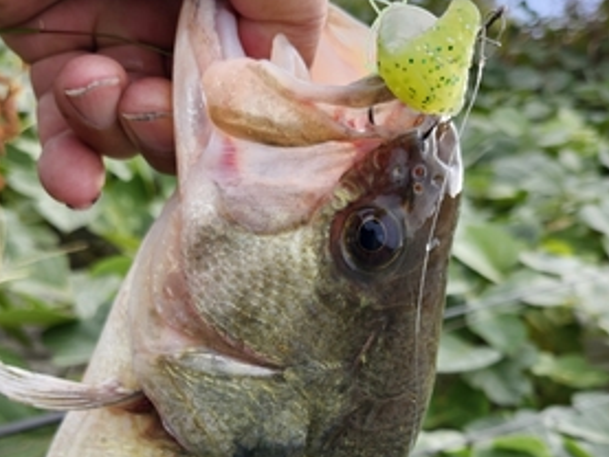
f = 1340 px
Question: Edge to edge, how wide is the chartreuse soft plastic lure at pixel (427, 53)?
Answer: approx. 0.9 in

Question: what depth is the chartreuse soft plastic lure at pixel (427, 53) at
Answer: approx. 12.4 in

